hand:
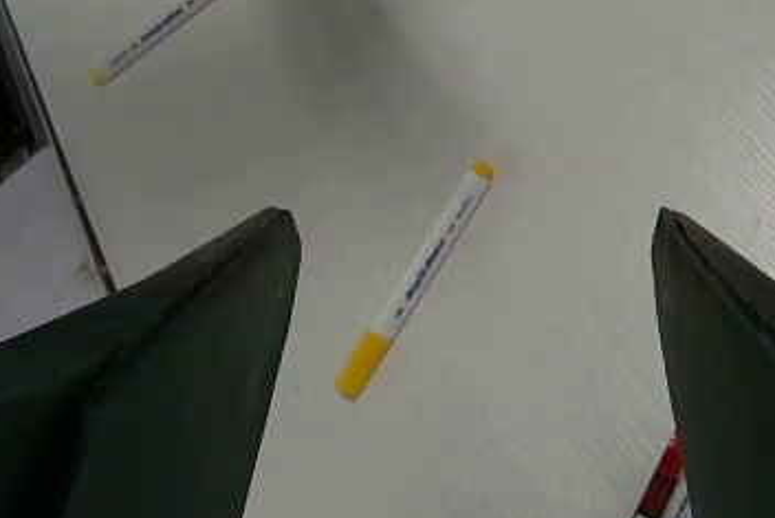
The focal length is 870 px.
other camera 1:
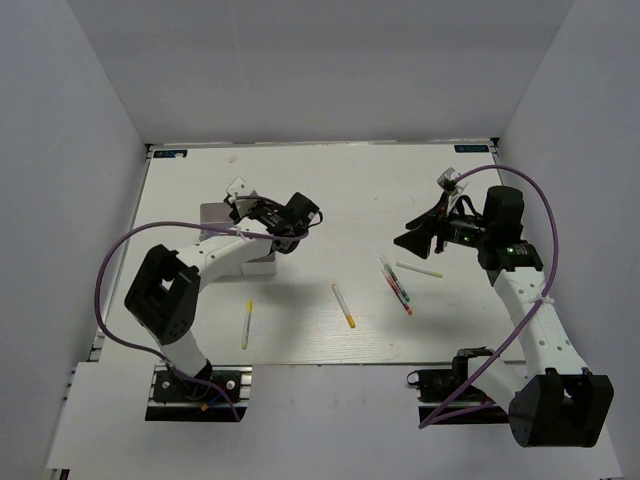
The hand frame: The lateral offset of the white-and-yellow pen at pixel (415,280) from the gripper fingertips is 3.9 cm to the left.
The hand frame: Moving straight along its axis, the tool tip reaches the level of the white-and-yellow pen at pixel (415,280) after 11.7 cm.
